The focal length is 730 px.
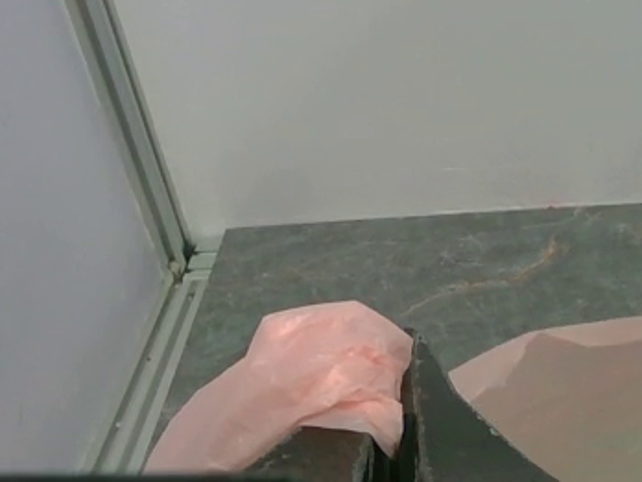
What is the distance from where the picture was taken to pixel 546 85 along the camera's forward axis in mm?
661

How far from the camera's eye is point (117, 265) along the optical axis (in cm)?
71.1

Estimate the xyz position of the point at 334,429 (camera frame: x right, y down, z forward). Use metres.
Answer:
(0.002, 0.025, 0.095)

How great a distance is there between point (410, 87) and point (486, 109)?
0.076 metres

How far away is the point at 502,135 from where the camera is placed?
27.43 inches

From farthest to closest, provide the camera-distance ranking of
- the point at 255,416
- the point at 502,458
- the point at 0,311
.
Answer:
the point at 0,311
the point at 255,416
the point at 502,458

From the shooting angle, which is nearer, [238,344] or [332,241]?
[238,344]

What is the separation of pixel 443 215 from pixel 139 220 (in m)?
0.312

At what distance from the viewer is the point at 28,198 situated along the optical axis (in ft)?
1.907

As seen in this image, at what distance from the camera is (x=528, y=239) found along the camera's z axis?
69.7 centimetres

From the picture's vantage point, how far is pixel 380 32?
0.655 m

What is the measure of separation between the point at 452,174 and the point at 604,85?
17.0cm

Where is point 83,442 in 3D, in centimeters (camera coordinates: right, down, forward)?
(-19.6, 16.8, 62.3)

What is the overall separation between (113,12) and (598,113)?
0.458 metres

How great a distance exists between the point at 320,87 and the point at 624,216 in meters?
0.329

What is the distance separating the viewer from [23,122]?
58.1 centimetres

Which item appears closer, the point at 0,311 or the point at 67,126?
the point at 0,311

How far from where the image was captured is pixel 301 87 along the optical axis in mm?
697

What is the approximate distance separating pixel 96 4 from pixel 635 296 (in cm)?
53.7

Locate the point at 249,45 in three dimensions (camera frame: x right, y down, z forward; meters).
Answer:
(-0.063, -0.179, 0.680)

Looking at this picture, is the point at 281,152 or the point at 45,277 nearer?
the point at 45,277

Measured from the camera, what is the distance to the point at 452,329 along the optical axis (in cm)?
61.5

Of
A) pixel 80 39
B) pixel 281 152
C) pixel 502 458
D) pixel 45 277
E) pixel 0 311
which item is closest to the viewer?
pixel 502 458
